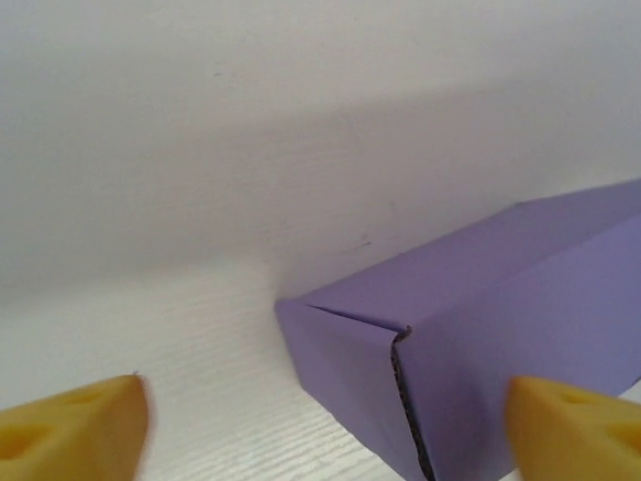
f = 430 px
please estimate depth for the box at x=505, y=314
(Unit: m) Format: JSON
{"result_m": 0.101}
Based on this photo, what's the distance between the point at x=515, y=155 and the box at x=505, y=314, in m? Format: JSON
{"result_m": 0.158}
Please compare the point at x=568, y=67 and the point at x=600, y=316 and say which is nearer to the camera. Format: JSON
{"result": "point at x=600, y=316"}
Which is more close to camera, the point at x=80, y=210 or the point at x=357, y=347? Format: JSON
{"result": "point at x=357, y=347"}
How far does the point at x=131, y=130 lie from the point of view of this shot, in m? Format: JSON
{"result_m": 0.170}
